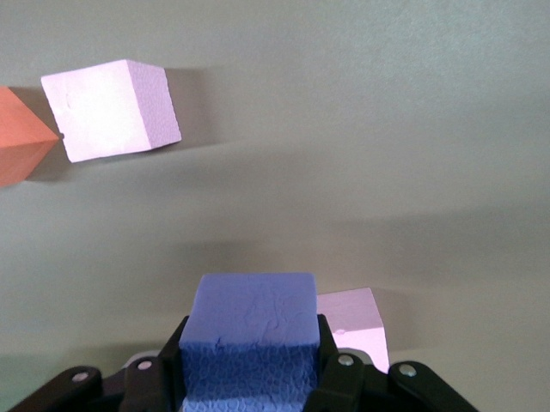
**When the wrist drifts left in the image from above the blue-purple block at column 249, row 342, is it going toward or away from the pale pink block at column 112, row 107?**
Toward

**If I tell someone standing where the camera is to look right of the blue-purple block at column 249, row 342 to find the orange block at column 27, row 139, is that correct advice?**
No

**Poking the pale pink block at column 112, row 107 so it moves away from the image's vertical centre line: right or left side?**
Right

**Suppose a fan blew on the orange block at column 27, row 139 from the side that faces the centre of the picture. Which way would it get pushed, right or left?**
Left

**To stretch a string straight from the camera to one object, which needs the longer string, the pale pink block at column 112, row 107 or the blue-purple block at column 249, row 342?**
The pale pink block

